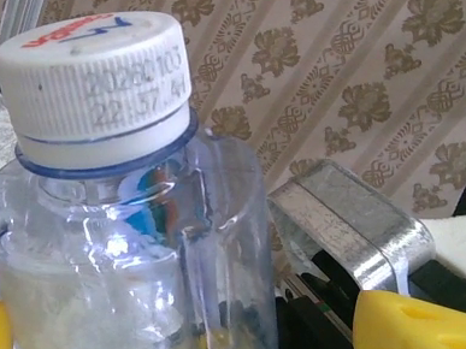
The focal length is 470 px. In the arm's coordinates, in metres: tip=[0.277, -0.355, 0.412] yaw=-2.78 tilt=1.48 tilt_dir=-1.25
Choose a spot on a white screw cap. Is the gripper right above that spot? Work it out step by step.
White screw cap: pixel (94, 92)
Where the gripper would land: below the picture
Gap right in the picture ~ -0.030 m
Gap up in the picture ~ 0.007 m
Picture right, in the arm's axes = (cos(yaw), sin(yaw)) = (cos(-2.78), sin(-2.78)) = (-0.935, -0.354)
Picture up, in the arm's axes = (-sin(yaw), cos(yaw)) = (0.354, -0.935)
Move = gap right * picture right + gap up * picture up = -0.030 * (-0.935, -0.354) + 0.007 * (0.354, -0.935) = (0.031, 0.004) m
Goal = tip + move = (0.277, -0.355) + (0.031, 0.004) = (0.308, -0.351) m
Length of the move = sqrt(0.031**2 + 0.004**2) = 0.031 m
Lined up (within 0.02 m)? 0.031 >= 0.02, so no
